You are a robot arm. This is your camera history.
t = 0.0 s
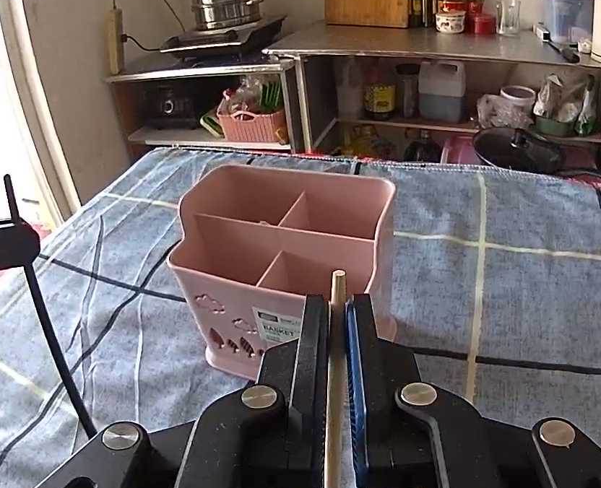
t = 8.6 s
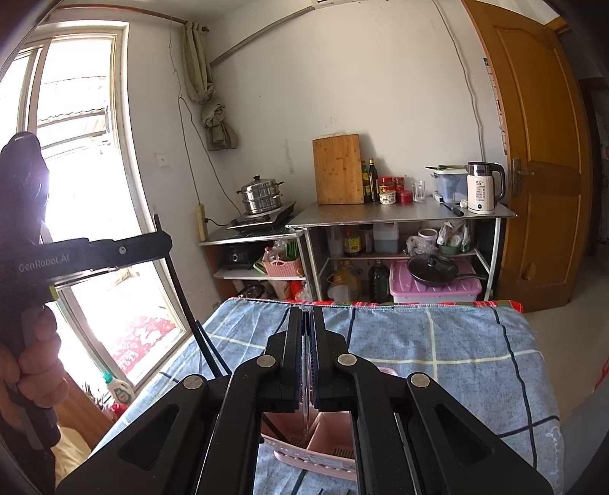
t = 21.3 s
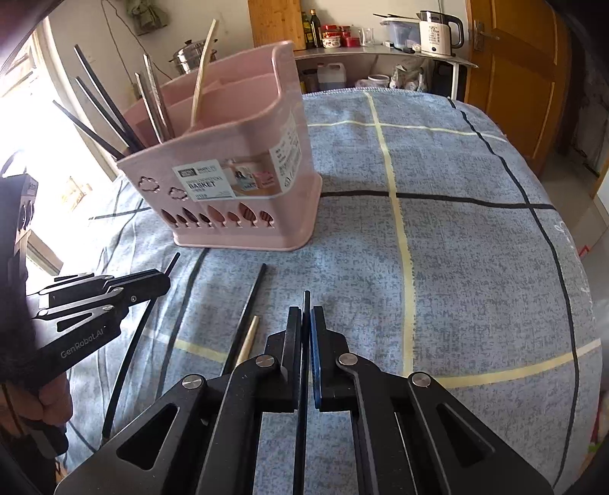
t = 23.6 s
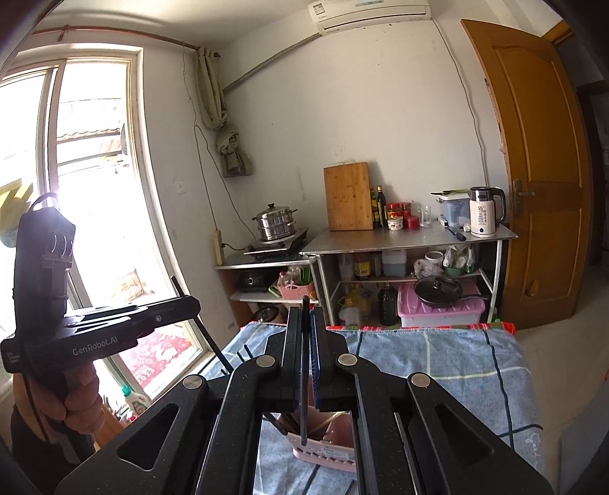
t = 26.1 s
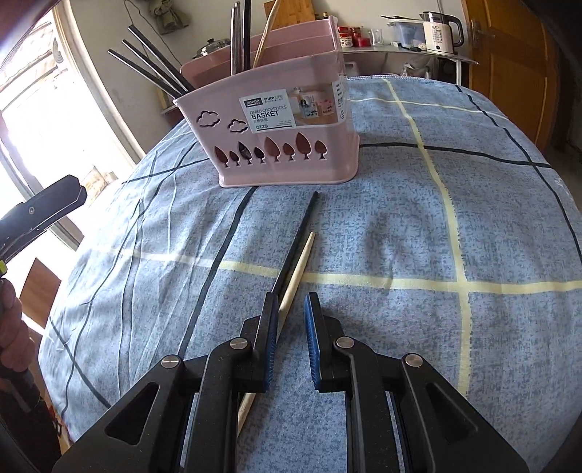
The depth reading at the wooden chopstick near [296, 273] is 0.141m.
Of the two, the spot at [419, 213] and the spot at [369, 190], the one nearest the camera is the spot at [419, 213].
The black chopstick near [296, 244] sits 0.155m from the camera.
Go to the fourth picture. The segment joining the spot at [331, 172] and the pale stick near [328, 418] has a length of 1.481m.
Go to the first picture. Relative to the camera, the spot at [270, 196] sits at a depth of 0.349m.
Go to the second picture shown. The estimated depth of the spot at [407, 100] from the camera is 1.102m.
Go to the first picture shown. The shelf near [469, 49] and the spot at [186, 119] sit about 1.006m from each other.
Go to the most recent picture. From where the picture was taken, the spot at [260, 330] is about 0.086m away.
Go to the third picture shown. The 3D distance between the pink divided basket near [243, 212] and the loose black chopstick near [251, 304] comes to 0.067m.
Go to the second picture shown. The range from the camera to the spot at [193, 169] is 1.363m.
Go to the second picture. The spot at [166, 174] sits 1.179m from the camera.
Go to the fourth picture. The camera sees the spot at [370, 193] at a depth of 1.429m.
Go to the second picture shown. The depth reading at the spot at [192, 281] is 1.399m.
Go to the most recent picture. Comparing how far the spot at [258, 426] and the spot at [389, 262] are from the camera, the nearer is the spot at [258, 426].
